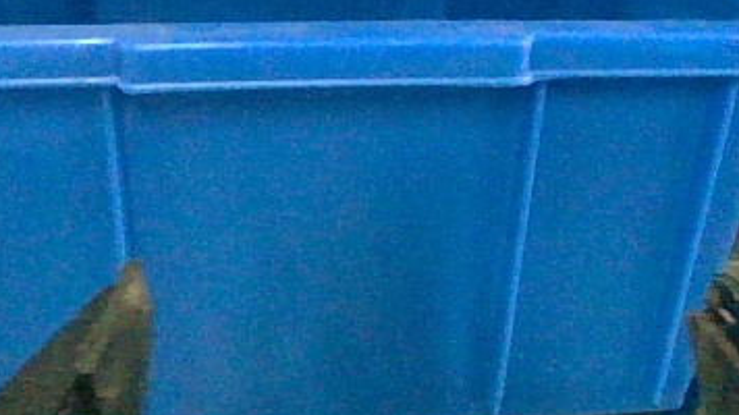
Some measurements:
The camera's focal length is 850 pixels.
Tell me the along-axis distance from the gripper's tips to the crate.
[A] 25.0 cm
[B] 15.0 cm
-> B
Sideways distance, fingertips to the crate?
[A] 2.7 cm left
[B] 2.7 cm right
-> A
